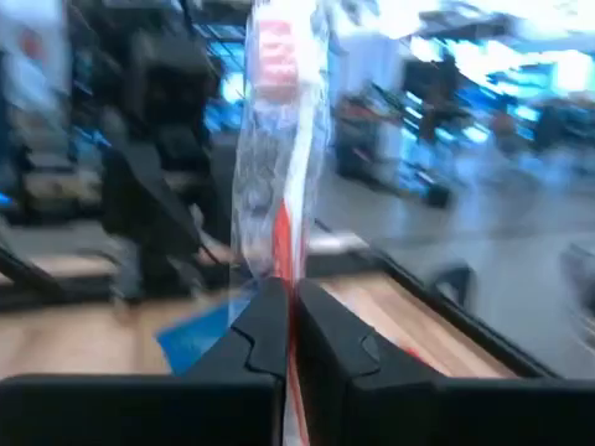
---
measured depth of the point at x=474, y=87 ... 4.35 m
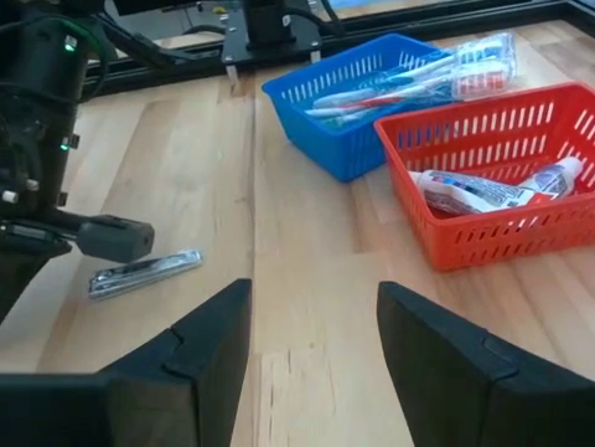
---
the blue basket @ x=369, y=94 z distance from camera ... 0.33 m
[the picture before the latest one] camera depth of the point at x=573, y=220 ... 3.94 m
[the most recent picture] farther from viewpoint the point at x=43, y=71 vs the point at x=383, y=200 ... the point at x=383, y=200
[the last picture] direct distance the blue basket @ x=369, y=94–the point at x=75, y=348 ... 0.29 m
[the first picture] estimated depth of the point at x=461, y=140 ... 4.52 m
